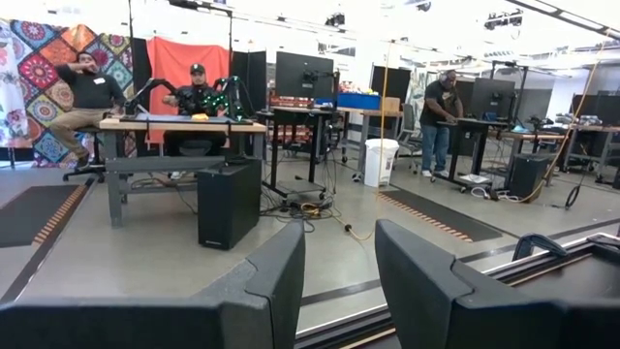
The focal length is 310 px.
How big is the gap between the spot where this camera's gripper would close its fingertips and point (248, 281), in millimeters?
51

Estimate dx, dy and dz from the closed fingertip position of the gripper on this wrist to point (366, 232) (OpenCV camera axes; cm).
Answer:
(41.5, 41.1, 236.2)

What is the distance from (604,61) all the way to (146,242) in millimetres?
6131

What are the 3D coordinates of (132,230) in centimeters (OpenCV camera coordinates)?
(-126.8, 37.1, 218.9)

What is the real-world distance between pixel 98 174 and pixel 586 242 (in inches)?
154.83

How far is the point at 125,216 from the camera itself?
239.0 cm

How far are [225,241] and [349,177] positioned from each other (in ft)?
7.202

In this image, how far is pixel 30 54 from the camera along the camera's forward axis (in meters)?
2.991

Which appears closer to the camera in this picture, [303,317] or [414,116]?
[303,317]

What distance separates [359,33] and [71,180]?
4053mm

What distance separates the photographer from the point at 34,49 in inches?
117.69

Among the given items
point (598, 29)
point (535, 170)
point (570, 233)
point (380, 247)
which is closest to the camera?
point (380, 247)

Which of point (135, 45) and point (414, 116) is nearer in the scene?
point (135, 45)

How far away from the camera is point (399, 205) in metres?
3.140

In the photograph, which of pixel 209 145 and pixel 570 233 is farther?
pixel 570 233

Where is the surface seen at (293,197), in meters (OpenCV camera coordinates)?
(-0.187, 0.188, 2.994)

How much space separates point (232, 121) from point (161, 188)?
69.7 cm

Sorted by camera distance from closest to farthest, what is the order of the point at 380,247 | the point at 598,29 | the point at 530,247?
the point at 380,247, the point at 530,247, the point at 598,29

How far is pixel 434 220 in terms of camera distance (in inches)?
110.57

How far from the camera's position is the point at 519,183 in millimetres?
3521

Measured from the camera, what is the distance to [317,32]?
4.486 m

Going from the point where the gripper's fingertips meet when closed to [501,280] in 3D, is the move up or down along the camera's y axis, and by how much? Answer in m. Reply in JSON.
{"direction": "down", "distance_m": 0.140}

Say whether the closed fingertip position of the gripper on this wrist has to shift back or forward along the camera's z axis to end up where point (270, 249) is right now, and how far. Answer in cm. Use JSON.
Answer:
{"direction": "back", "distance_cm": 3.0}

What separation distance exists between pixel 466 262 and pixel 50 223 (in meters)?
2.913

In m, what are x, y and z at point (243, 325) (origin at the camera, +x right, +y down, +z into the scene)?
(-0.010, 0.021, 0.044)

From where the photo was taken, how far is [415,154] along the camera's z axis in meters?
4.796

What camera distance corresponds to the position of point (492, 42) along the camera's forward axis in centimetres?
462.8
